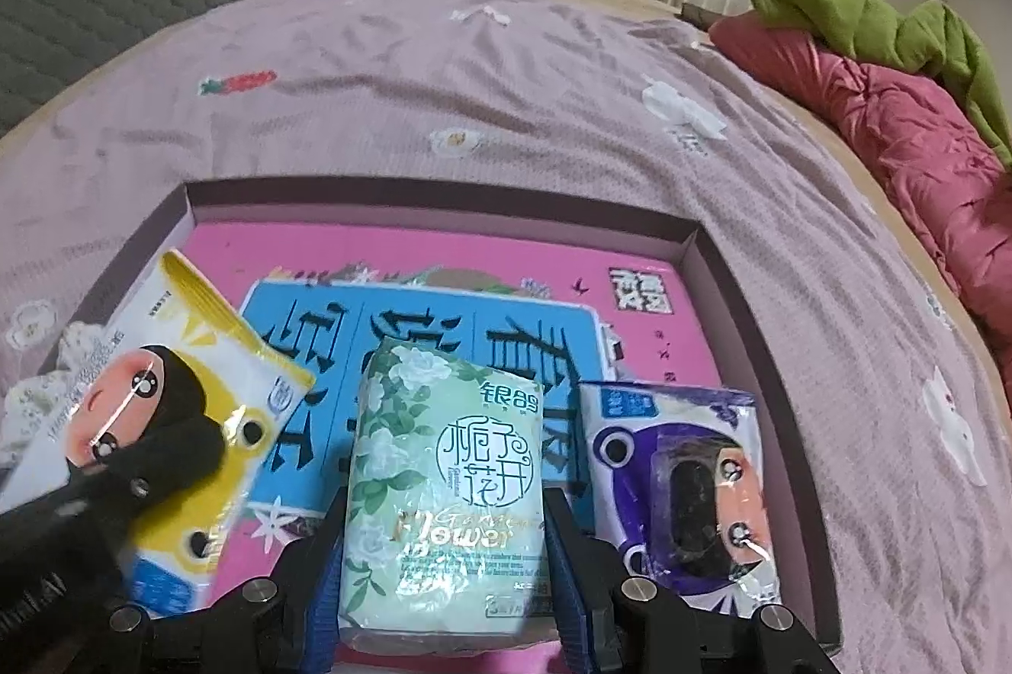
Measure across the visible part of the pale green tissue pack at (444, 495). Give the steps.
True size: about 4.4 cm
Edge pixels: (349, 497), (541, 494)
Size in pixels = sqrt((541 - 349)^2 + (497 - 494)^2) = 192 px
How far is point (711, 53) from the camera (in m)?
0.466
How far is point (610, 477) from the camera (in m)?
0.147
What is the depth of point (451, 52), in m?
0.392
